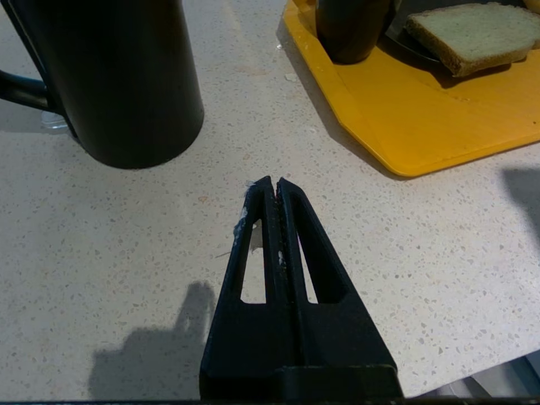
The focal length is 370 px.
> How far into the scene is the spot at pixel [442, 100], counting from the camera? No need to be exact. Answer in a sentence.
The camera is separated from the spot at pixel [442, 100] by 42cm.
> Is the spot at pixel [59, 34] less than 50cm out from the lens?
yes
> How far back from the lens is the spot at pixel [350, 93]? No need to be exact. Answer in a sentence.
Along the camera's viewing axis, the spot at pixel [350, 93] is 42cm out.
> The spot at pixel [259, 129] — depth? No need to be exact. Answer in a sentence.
Relative to the camera, the spot at pixel [259, 129] sits at a depth of 38cm.
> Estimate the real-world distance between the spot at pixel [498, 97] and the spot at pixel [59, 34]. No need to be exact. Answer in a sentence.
The 3D distance between the spot at pixel [498, 97] and the spot at pixel [59, 34] comes to 44cm.
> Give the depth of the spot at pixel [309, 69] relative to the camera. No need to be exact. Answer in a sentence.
Relative to the camera, the spot at pixel [309, 69] sits at a depth of 43cm.
